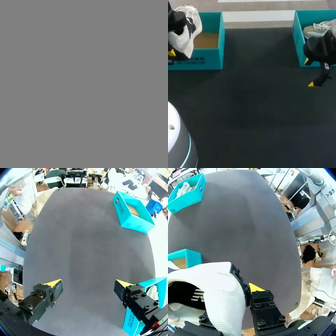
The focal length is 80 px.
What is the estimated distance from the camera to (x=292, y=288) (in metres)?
0.450

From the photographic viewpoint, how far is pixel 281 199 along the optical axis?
5.199 feet

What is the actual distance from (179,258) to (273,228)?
62.6 centimetres

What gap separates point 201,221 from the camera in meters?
0.367

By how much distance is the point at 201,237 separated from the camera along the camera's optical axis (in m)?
0.357

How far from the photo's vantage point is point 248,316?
1.168 ft

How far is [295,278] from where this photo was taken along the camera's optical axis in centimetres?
46.6

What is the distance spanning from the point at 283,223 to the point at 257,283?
1.431 feet

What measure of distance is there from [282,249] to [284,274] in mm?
161

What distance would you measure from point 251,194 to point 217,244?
0.472 m

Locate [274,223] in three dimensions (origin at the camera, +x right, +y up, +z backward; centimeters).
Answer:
(15.9, 19.1, -47.9)

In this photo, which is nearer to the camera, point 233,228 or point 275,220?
point 233,228

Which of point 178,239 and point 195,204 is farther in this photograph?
point 195,204

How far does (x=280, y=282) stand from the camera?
43.2cm

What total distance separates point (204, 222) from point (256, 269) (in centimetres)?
41.8

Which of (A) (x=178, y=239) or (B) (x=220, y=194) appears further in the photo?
(B) (x=220, y=194)

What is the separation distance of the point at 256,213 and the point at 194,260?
17.78 inches

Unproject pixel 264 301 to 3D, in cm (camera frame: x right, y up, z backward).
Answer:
(1.5, -5.3, -6.8)

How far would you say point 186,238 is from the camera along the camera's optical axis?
330 millimetres

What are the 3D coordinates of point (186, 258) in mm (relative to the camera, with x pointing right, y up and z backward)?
(-244, -24, -204)

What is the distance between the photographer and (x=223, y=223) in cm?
39.8
